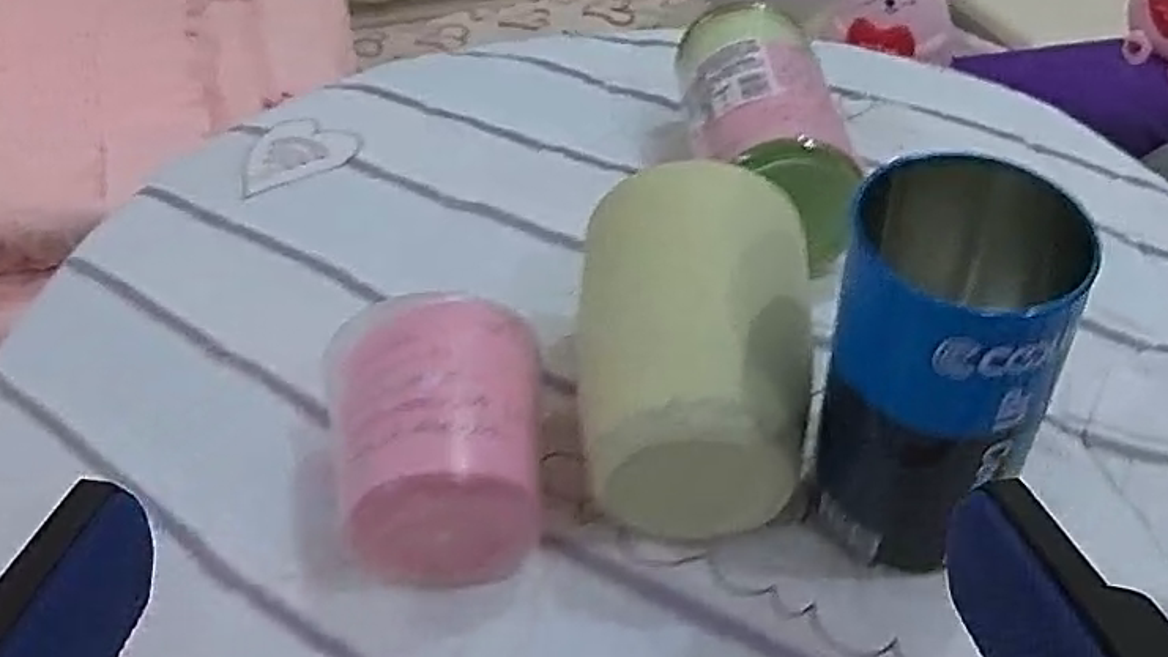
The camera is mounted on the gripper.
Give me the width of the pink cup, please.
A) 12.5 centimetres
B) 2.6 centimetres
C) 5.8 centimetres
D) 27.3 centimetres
C
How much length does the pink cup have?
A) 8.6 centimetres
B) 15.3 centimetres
A
